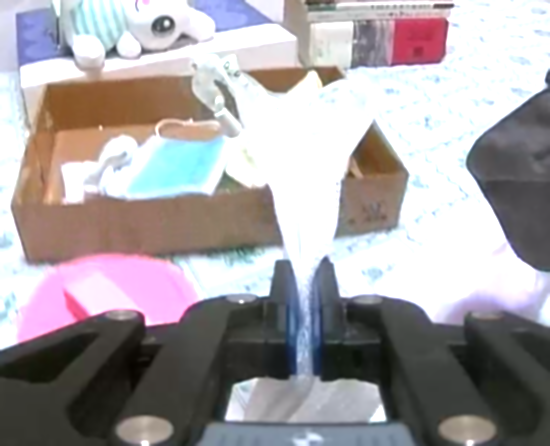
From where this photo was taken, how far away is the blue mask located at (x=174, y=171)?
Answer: 48.3 cm
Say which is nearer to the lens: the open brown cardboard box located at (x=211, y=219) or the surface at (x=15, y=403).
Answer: The surface at (x=15, y=403)
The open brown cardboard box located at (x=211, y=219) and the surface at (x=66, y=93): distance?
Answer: 24.8 cm
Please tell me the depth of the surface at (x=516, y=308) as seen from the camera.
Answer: 34.1 cm
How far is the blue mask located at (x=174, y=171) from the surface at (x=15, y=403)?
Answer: 42.5 cm
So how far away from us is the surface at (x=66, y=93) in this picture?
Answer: 55.3 cm
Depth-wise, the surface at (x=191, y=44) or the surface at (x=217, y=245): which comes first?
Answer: The surface at (x=217, y=245)
